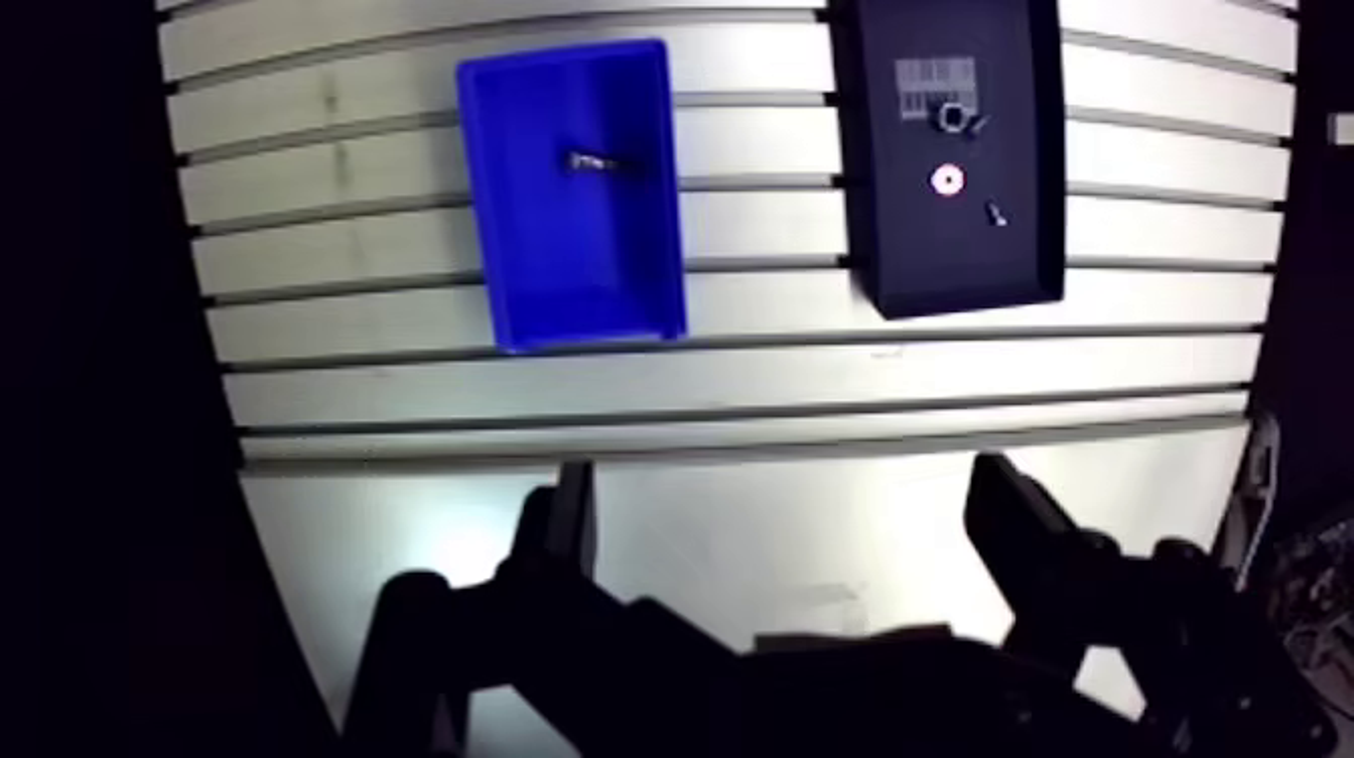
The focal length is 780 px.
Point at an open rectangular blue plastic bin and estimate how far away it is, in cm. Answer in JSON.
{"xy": [573, 303], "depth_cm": 45.5}
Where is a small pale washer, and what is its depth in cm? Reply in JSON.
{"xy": [941, 180], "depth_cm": 42.9}
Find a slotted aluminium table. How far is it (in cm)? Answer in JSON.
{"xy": [706, 384], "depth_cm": 49.4}
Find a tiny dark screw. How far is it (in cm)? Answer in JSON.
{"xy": [994, 210], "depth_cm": 43.4}
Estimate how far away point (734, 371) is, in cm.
49.0
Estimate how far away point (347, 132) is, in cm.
43.1
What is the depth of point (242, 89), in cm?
41.1
